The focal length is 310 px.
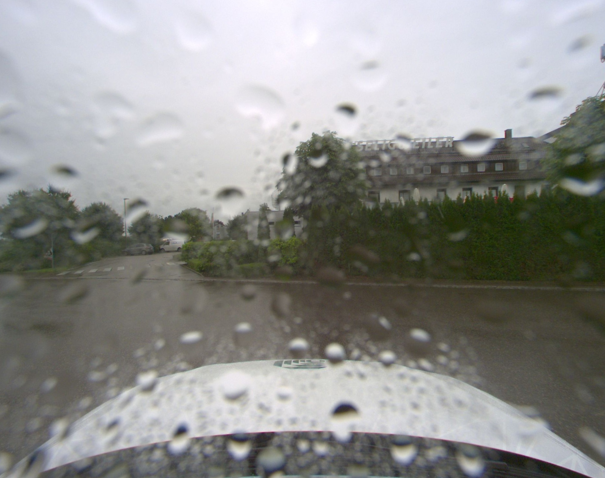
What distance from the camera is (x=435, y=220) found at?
37.3 ft

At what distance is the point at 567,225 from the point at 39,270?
1153 inches

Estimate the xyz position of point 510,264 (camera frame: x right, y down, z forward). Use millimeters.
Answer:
(6856, 843, 10485)

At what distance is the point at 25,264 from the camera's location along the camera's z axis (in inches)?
904

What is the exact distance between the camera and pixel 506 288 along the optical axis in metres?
9.38

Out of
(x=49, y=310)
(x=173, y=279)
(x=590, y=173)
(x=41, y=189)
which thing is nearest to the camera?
(x=49, y=310)

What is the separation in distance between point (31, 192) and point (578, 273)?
1263 inches

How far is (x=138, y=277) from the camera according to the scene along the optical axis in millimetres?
15434

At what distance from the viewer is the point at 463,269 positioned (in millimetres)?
11025

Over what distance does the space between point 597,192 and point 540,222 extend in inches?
69.6

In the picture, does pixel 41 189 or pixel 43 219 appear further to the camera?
pixel 41 189

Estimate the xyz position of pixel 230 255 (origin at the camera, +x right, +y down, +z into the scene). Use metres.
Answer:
(-3.43, 0.76, 14.72)

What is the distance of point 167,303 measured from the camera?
27.2ft

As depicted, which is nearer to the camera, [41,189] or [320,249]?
[320,249]

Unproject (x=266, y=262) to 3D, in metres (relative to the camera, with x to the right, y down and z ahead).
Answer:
(-1.83, 1.15, 15.58)

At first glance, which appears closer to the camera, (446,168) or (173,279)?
(173,279)

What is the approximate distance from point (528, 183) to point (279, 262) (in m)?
31.3

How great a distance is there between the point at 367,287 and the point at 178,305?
23.5 ft

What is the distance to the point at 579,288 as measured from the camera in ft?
29.4

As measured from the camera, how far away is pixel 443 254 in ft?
36.9

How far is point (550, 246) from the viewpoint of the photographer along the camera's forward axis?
1007 cm

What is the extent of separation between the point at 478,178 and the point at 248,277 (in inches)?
1116

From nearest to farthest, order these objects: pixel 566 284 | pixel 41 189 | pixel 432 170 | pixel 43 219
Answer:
pixel 566 284 → pixel 43 219 → pixel 41 189 → pixel 432 170
